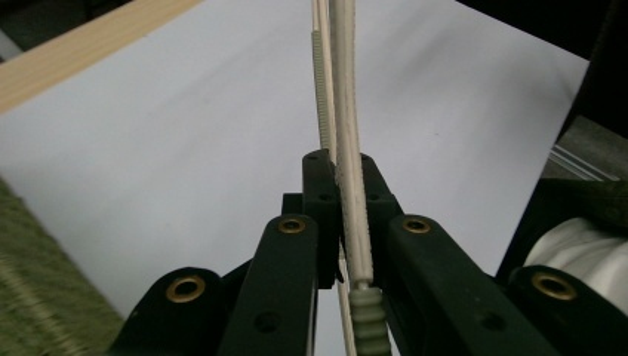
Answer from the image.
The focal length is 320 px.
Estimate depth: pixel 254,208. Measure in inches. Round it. About 12 in
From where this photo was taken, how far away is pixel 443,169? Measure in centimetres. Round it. About 36 cm
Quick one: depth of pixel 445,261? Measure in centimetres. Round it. About 7 cm
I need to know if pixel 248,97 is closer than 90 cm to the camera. Yes
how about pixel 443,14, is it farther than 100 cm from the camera No
